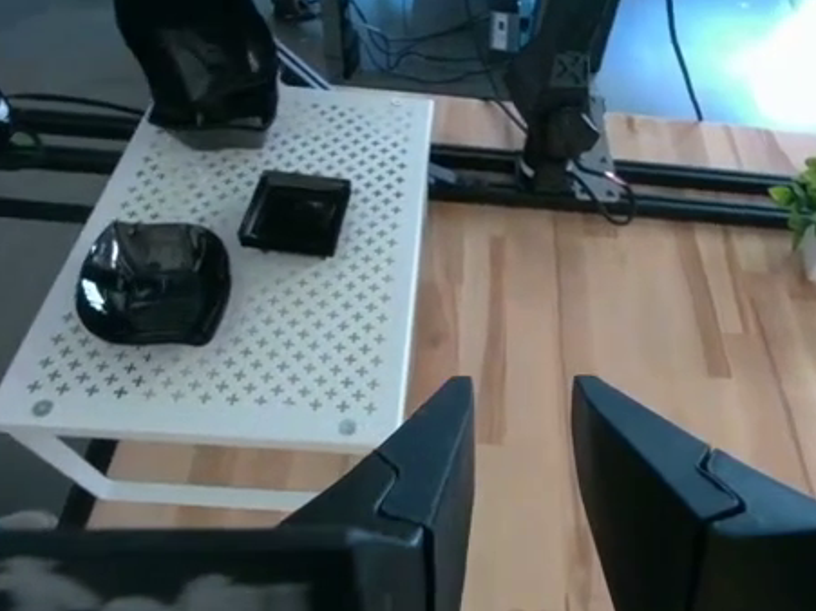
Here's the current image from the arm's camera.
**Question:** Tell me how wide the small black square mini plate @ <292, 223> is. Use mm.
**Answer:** 62 mm

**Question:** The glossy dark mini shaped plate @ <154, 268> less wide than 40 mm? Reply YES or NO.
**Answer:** NO

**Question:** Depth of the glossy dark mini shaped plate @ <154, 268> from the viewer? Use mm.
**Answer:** 352 mm

